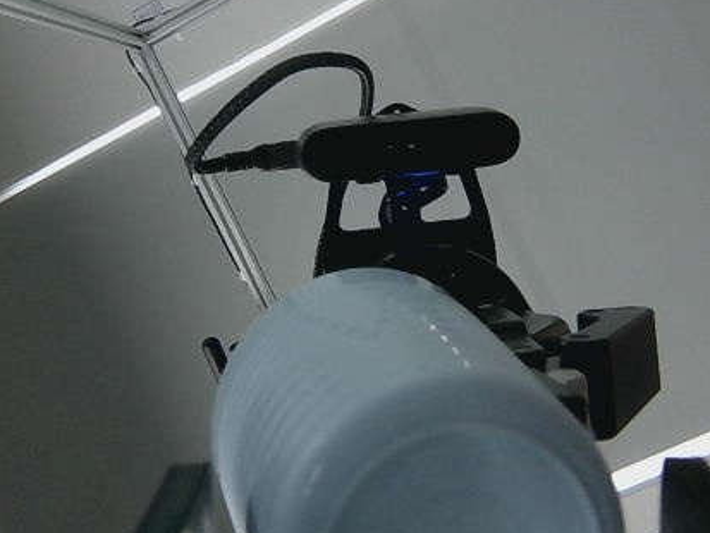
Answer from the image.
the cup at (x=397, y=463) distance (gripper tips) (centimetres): 3
